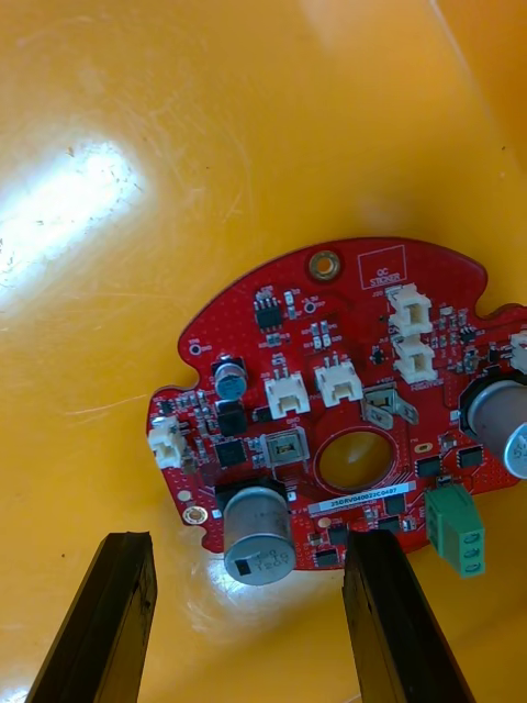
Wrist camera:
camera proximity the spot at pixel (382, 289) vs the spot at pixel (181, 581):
the spot at pixel (382, 289)
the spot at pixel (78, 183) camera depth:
3.7 in
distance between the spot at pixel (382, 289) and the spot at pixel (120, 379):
2.6 in
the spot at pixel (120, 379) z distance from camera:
4.2 in
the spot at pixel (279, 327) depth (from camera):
3.5 in
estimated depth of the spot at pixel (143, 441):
4.4 in
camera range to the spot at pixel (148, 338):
4.1 in
